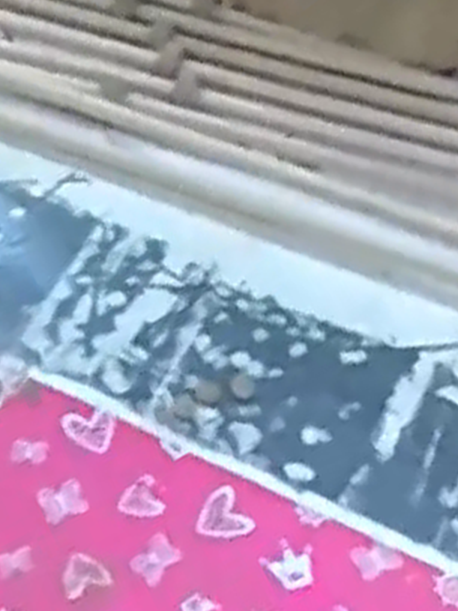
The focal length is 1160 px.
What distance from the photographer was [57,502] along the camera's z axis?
1.570 feet

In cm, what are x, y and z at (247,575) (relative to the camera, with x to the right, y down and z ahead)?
(0.6, 10.4, 47.0)

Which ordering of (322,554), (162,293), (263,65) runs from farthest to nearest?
(263,65)
(162,293)
(322,554)

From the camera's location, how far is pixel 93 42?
0.620 m

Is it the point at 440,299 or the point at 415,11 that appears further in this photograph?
the point at 415,11

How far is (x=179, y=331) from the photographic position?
0.534 m

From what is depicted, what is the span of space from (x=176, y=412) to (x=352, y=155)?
17.2 cm

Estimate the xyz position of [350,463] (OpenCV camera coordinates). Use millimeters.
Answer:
(50, 65, 502)

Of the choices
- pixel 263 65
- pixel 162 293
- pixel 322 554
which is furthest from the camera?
pixel 263 65

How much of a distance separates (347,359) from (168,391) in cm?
8.2

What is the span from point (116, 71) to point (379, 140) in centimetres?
14.2

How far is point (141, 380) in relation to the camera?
515mm

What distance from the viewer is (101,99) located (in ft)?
1.953

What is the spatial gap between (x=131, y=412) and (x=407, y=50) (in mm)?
270

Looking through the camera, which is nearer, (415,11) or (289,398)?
(289,398)

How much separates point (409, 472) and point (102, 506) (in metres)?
0.128

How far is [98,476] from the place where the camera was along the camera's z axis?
0.488 m

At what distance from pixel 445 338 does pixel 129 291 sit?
145mm

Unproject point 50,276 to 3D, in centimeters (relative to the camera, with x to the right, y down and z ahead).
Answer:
(-8.4, -1.3, 54.6)

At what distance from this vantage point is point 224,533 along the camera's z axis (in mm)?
479

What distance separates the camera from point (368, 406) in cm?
51.8

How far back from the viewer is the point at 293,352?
53.3 cm

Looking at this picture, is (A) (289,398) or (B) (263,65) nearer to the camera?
(A) (289,398)
